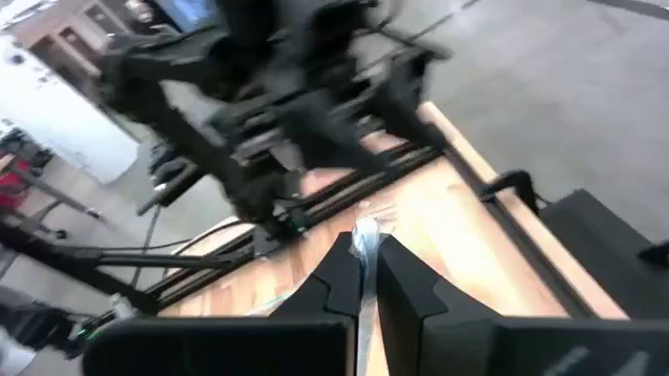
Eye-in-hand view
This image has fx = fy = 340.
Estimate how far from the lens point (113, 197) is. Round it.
Approx. 375 centimeters.
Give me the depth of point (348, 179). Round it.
Approx. 71 centimeters.
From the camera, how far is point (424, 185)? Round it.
Approx. 62 centimeters.
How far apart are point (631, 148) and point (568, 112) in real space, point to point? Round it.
Approx. 34 centimeters.
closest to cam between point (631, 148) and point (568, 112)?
Point (631, 148).
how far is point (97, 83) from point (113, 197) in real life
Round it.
Approx. 393 centimeters.
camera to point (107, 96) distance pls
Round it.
Approx. 45 centimeters.
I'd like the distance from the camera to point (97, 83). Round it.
Approx. 46 centimeters.
